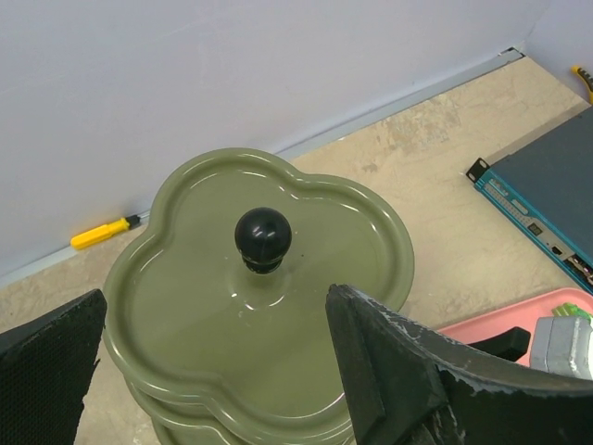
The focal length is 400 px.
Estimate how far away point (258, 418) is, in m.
0.219
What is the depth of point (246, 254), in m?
0.207
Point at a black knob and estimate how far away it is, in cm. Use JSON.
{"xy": [262, 231], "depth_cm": 20.2}
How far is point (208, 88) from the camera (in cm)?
47.7
